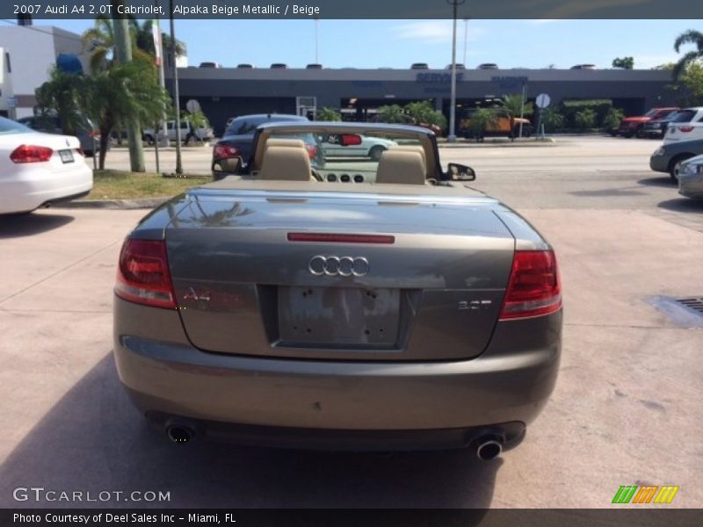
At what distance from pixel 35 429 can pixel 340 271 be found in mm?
2115

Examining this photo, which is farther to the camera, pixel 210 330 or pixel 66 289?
pixel 66 289

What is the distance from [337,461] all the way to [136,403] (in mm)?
1066

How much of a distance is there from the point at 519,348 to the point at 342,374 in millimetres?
756

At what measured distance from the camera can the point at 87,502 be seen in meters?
2.89

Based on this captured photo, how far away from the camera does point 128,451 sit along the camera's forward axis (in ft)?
10.9

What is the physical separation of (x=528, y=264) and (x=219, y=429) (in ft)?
4.82

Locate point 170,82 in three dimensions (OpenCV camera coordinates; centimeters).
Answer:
(-1414, -1421, 5069)

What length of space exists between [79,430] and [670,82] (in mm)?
61348

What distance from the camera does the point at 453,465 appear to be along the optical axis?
329 centimetres

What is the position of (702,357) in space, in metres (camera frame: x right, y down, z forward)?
(2.56, 0.68, 4.72)

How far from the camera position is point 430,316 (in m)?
2.59

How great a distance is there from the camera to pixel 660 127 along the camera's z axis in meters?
39.8

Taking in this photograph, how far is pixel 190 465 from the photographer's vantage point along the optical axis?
3.23m

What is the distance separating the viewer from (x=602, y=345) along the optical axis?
16.2 feet

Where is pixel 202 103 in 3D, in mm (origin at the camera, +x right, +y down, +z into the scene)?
(-12637, -13607, 54906)

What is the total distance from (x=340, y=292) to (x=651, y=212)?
32.7ft

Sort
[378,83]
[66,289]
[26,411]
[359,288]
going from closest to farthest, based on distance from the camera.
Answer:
[359,288], [26,411], [66,289], [378,83]

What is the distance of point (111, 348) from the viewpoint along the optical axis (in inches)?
185

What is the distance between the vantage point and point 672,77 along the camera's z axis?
176 ft

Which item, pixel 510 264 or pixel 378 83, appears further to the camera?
pixel 378 83

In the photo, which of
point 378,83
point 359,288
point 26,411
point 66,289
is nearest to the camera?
point 359,288

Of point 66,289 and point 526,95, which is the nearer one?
point 66,289
